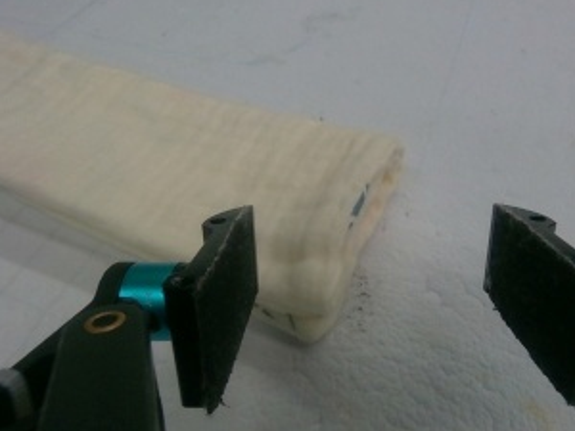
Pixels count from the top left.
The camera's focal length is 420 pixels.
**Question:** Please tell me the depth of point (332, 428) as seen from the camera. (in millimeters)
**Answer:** Looks like 109 millimeters.

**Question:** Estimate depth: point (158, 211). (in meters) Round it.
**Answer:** Looks like 0.14 meters.

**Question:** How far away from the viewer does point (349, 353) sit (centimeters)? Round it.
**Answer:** That's 12 centimeters.

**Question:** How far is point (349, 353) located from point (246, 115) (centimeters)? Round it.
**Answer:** Best guess: 10 centimeters.

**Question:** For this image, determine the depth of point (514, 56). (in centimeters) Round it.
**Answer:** The camera is 19 centimeters from point (514, 56).

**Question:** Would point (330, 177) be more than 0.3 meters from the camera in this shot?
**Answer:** Nope.

